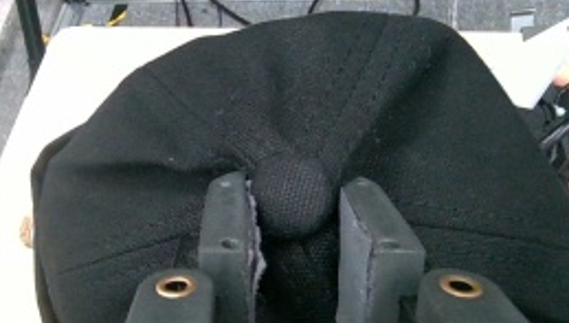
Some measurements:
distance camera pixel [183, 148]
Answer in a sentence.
Pixel [183, 148] sits about 4.9 inches away.
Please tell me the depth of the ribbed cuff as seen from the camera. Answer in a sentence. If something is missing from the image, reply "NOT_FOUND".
NOT_FOUND
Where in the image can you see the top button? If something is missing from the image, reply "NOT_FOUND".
[293, 192]
